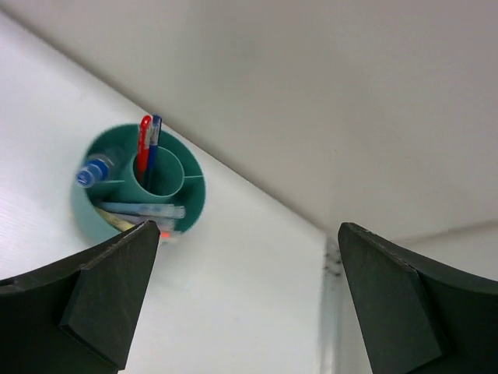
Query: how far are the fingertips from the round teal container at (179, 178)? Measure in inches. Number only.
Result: 8.6
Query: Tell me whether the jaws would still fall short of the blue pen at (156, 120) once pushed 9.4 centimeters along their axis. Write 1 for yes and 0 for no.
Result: 1
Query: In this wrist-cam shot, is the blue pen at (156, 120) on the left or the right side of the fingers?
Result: left
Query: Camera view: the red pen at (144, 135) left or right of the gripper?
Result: left
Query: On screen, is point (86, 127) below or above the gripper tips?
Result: above
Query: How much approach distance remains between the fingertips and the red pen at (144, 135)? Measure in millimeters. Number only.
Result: 157
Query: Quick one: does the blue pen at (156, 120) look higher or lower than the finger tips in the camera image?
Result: higher
